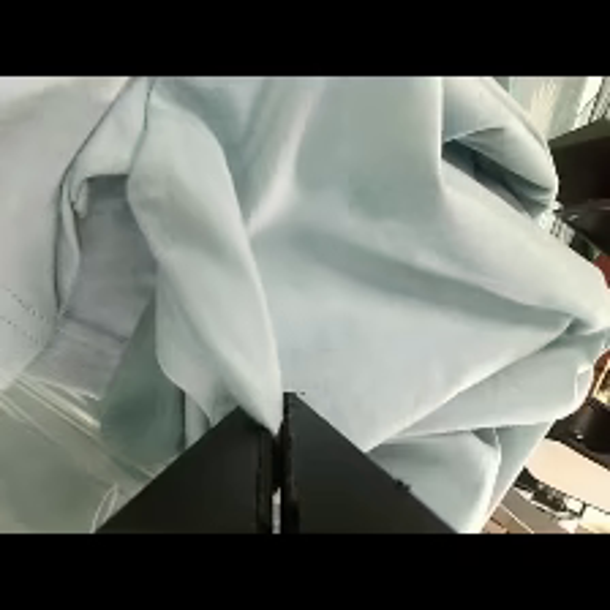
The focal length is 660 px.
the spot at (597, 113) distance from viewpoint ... 79.0 centimetres
